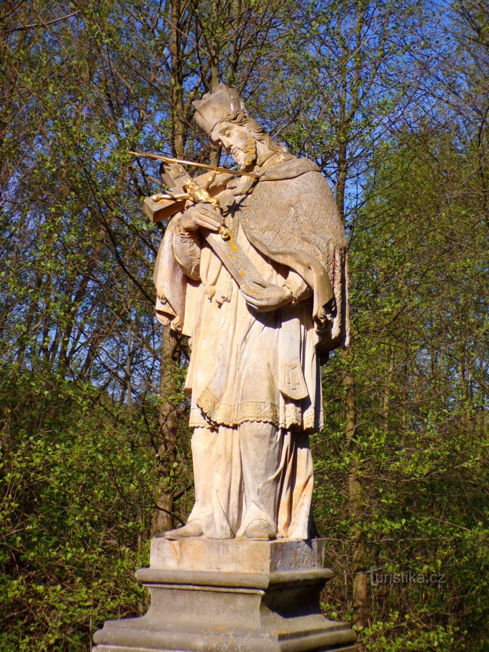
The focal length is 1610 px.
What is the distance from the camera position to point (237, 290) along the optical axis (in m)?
8.81

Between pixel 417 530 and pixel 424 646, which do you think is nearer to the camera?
pixel 424 646

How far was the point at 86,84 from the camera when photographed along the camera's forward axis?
63.5ft

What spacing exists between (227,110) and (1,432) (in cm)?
1135

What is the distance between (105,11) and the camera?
64.9ft

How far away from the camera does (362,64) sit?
1906 cm

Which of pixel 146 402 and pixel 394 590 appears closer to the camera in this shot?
pixel 146 402

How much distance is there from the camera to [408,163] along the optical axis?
71.1 ft

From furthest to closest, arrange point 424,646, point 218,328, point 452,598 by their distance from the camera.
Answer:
point 452,598, point 424,646, point 218,328

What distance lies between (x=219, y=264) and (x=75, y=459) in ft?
25.7

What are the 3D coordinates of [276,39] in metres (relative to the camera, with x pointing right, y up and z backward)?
(0.39, 3.49, -19.61)

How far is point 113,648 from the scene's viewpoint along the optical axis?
7.63 metres

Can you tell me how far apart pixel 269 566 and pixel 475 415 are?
12303 mm

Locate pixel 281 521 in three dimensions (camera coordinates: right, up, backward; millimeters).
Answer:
(191, -1004, -8250)

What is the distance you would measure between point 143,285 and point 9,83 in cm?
626

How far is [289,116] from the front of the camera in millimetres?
19703

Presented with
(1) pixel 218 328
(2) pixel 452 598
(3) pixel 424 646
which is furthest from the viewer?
(2) pixel 452 598

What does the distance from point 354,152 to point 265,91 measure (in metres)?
3.27

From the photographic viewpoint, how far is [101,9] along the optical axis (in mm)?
19203

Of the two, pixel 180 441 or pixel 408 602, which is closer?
pixel 180 441

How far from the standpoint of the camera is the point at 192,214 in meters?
8.88

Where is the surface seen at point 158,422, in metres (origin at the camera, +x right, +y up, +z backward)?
(-0.94, -1.05, -17.61)

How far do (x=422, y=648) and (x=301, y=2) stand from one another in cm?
843
